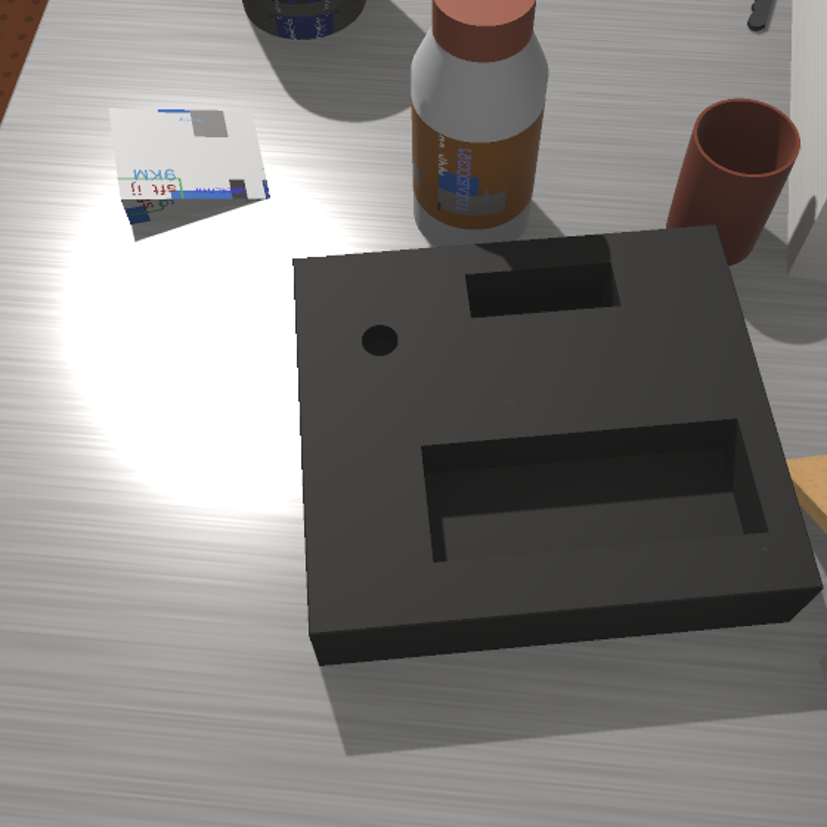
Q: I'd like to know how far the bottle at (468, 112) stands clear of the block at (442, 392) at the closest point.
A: Approximately 1.7 cm
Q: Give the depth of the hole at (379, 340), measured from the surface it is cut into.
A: Approximately 0.9 cm
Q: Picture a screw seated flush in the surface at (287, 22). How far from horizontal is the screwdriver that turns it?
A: Approximately 3 degrees
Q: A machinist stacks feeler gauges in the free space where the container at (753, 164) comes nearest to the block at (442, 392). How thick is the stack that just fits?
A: Approximately 0.6 cm
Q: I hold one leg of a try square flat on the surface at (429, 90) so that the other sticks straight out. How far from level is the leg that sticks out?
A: Approximately 22 degrees
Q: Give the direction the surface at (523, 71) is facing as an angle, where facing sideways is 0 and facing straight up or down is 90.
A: Approximately 24 degrees
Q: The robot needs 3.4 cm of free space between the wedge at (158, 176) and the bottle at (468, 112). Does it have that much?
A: Yep
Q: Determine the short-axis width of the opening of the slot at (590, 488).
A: Approximately 3.6 cm
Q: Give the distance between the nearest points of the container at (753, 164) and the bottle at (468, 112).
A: Approximately 4.8 cm
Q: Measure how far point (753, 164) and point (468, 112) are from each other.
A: Approximately 11.2 cm
